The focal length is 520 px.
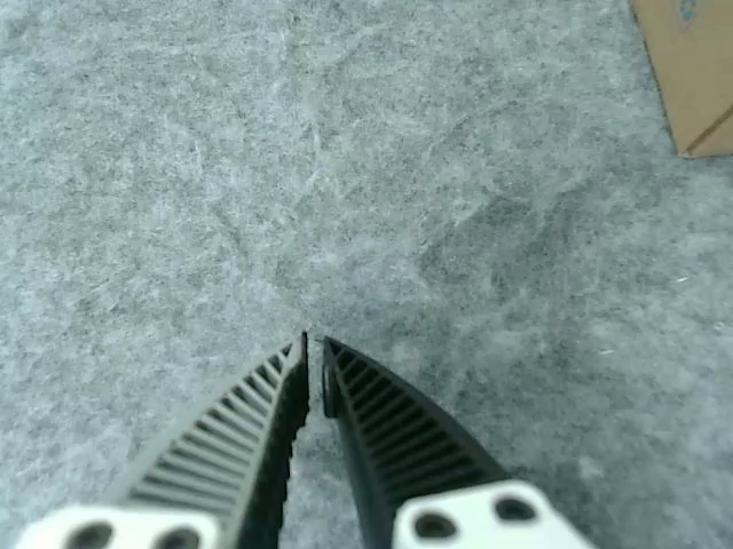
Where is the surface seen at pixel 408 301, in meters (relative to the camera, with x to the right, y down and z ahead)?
(0.013, 0.007, 0.155)

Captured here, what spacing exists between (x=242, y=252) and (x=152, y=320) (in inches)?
1.34

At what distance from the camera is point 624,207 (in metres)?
0.162

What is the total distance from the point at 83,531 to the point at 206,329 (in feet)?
0.295

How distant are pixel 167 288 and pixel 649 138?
162 mm

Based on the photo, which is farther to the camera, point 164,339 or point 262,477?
point 164,339

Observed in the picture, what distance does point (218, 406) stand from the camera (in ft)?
0.330

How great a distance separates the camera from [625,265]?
0.512 ft

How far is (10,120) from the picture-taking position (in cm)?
18.1

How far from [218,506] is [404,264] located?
0.096 metres

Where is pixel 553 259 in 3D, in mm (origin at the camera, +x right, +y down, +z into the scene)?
(57, -6, 157)

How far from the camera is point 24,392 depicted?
0.508ft

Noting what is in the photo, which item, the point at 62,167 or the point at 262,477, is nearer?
the point at 262,477

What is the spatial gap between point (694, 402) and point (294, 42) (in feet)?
0.563

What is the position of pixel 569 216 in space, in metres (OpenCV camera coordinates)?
(0.064, -0.019, 0.161)

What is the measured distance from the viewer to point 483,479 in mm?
83

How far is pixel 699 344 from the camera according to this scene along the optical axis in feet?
0.486

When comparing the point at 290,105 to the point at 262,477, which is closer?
the point at 262,477

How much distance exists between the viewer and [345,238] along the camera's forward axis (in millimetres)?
162

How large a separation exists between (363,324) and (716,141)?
119 mm

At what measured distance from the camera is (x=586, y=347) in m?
0.149
